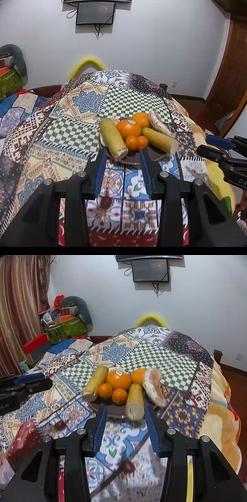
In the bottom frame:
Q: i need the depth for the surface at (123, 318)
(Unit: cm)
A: Approximately 137.5 cm.
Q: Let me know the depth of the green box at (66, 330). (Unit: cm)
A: Approximately 133.7 cm.
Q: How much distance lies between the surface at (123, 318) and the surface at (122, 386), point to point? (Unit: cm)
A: Approximately 135.4 cm.
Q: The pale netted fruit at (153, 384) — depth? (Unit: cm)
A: Approximately 25.1 cm.
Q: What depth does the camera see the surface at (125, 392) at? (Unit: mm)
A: Approximately 264 mm.
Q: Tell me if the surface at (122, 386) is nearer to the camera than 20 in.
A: Yes.
